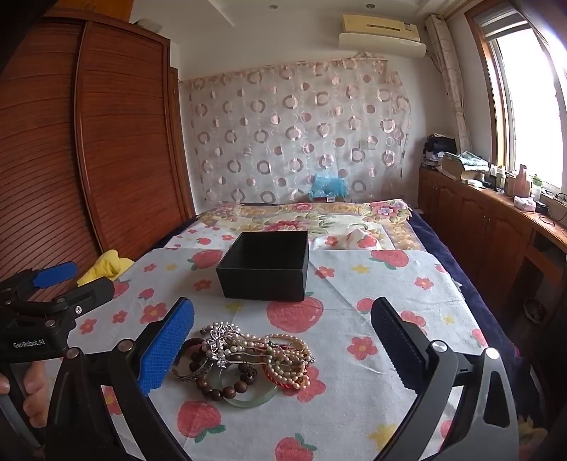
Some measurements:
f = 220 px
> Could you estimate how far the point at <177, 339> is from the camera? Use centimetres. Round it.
9 centimetres
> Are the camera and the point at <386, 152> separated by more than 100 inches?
no
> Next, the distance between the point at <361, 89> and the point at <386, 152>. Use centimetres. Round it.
67 centimetres
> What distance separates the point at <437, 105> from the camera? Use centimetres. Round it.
151 centimetres
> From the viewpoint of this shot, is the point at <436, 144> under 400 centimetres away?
yes
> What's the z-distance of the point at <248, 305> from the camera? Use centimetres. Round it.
31 centimetres
